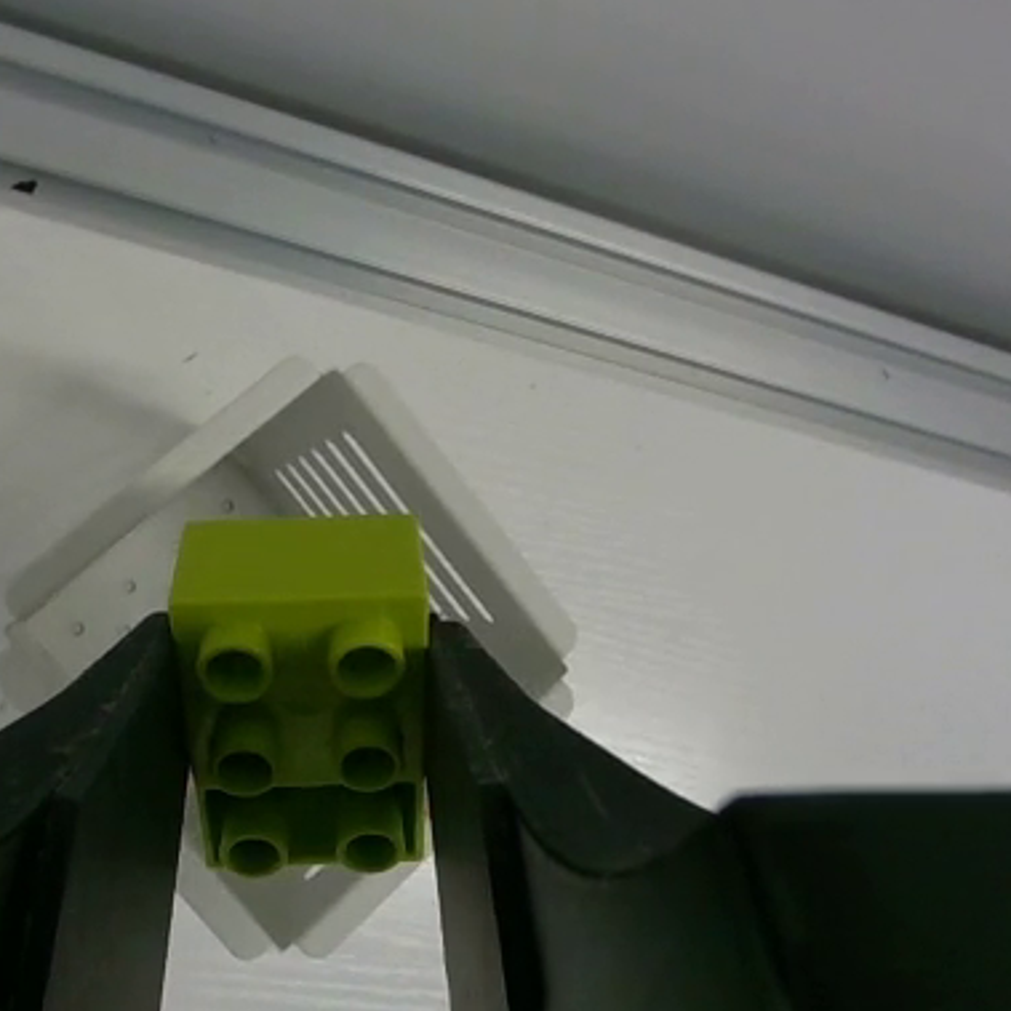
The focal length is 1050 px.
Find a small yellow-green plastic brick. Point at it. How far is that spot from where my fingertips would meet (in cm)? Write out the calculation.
Where the fingertips would meet: at (306, 641), depth: about 14.9 cm
Small yellow-green plastic brick: at (300, 614), depth: about 12.9 cm
Forward = object depth - fingertip depth = 12.9 - 14.9 = -2.0 cm
Right of the fingertips: about 0.0 cm
Down from the fingertips: about -0.6 cm
Straight-line distance = sqrt(forward^2 + right^2 + down^2) = sqrt((-2.0)^2 + 0.0^2 + (-0.6)^2) = 2.1 cm
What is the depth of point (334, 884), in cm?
18.6
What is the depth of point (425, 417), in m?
0.31
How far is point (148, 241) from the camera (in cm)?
30.0
